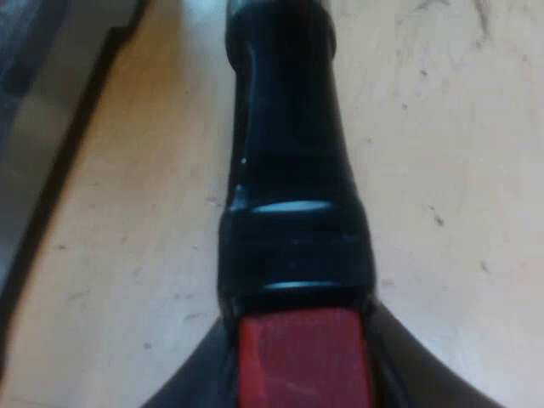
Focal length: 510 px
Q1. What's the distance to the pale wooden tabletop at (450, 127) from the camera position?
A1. Around 239 millimeters

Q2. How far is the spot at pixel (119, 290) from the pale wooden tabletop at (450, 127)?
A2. Around 165 millimeters

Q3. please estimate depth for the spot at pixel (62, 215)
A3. Around 240 millimeters

